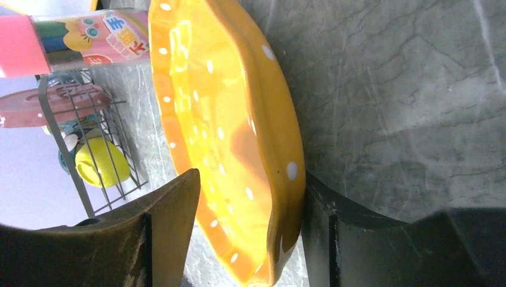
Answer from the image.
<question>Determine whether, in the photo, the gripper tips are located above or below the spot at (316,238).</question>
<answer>Above.</answer>
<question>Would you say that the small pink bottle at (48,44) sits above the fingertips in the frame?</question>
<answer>Yes.</answer>
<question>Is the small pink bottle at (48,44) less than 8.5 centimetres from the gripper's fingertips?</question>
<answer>No.</answer>
